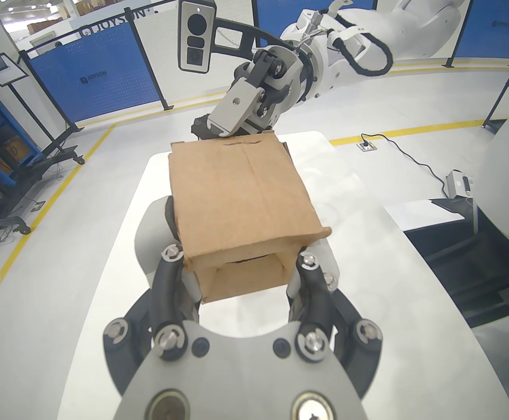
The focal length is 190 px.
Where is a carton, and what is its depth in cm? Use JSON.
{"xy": [243, 199], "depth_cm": 10.1}
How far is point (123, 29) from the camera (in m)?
2.066
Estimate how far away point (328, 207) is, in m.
0.417
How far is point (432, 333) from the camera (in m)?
0.242
